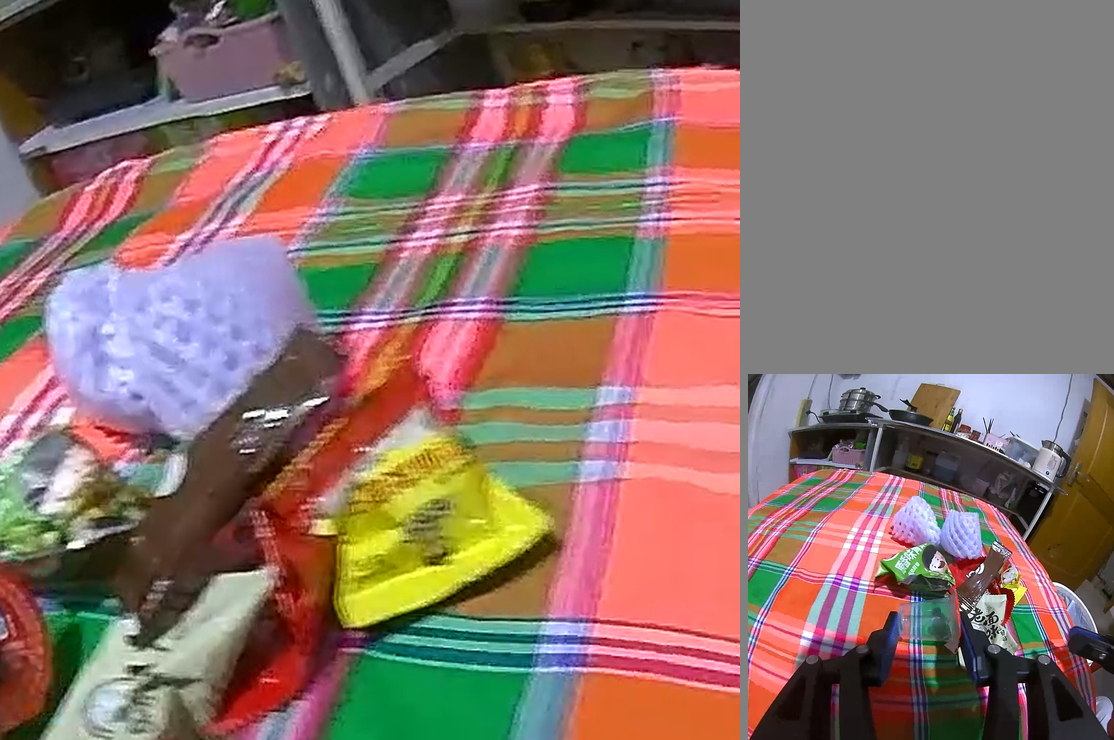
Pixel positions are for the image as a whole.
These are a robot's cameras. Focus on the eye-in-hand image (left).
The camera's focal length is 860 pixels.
### Can you tell if the spot at pixel (462, 238) is closer to the camera than the spot at pixel (227, 329)? Return a boolean.
False

### how far between the spot at pixel (152, 607) and the spot at pixel (419, 533)
(in m)
Roughly 0.072 m.

### What distance separates the spot at pixel (549, 685) from the spot at pixel (629, 343) (m)?
Roughly 0.126 m.

### The spot at pixel (629, 343) is how far from the camera (m)?
Roughly 0.264 m.

### Tell me how far into the scene the spot at pixel (549, 685) sits, measured from the camera. (in m)
Roughly 0.172 m.

### Between the spot at pixel (414, 309) and the spot at pixel (152, 607), which is at greater depth?
The spot at pixel (414, 309).

### What's the spatial distance between the spot at pixel (227, 329) and the spot at pixel (462, 238) (m)?
Roughly 0.148 m.

### what is distance of the spot at pixel (419, 533) to the camera
(in m)
Roughly 0.202 m.

